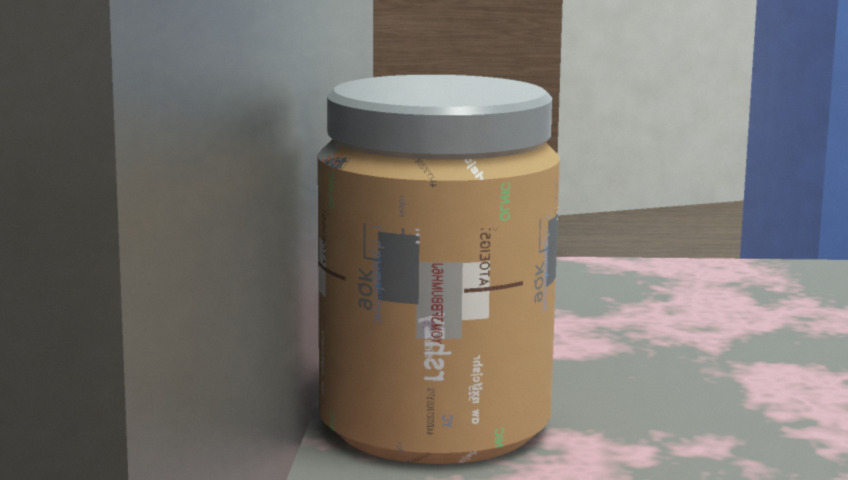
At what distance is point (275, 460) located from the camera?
0.417m

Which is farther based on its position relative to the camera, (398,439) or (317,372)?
(317,372)

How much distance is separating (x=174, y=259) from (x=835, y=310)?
1.259 ft

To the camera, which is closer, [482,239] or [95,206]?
[95,206]

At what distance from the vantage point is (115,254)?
25.1 cm

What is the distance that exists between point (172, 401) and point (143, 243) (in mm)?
40

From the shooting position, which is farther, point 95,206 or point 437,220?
point 437,220

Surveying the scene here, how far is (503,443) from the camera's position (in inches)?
17.66

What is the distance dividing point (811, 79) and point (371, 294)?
139.0 cm

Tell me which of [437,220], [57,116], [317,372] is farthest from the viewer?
[317,372]

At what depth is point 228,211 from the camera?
0.342 meters

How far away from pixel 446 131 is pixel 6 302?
18.9 centimetres

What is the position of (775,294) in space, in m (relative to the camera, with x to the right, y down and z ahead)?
(0.146, 0.023, 0.630)

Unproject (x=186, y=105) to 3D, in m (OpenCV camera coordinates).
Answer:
(-0.047, -0.026, 0.297)

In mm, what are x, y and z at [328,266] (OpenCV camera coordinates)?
(-28, 8, 450)

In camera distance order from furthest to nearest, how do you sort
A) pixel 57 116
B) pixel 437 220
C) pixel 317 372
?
1. pixel 317 372
2. pixel 437 220
3. pixel 57 116

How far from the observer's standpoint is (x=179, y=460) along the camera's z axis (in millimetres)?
300

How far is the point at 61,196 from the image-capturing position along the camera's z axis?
9.82 inches

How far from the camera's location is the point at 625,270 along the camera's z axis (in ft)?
2.177

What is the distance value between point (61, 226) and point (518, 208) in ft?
0.663

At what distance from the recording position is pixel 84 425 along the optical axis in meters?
0.259

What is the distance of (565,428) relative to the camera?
0.480 meters
